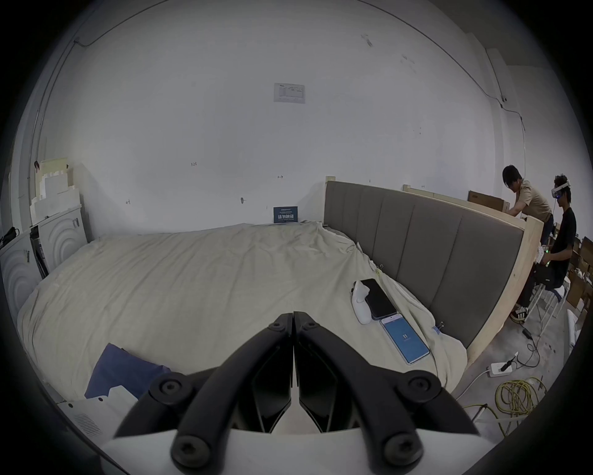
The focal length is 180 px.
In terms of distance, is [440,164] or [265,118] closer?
[265,118]

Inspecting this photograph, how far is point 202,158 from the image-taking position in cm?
100.5

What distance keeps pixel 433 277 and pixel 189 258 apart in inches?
35.31

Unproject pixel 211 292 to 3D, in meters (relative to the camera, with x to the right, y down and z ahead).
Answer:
(-0.268, 0.172, 0.495)

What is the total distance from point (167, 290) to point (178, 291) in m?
0.045

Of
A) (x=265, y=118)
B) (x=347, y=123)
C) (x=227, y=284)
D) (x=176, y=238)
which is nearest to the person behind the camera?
(x=227, y=284)

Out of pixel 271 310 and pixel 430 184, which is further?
pixel 430 184

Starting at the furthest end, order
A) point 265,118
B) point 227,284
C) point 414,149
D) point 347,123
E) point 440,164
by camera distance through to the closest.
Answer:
point 440,164 > point 414,149 > point 347,123 > point 265,118 > point 227,284

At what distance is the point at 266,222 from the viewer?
1260 millimetres

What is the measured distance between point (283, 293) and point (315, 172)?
3.179 ft

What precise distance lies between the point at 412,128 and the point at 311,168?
1122 millimetres

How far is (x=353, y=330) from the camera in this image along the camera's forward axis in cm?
37.5

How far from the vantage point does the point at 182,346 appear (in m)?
0.303

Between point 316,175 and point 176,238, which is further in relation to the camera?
point 316,175

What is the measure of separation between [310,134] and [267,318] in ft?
3.854

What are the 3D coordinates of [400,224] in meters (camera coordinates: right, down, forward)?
(0.324, -0.042, 0.491)

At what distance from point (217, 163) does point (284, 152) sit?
46.3cm

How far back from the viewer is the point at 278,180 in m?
1.177

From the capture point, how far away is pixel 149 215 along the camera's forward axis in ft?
3.376

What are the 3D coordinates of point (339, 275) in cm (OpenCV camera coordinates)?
(14.5, 12.6, 57.6)

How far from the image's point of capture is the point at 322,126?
43.18 inches

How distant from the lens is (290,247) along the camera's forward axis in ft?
2.643

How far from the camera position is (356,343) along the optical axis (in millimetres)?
340
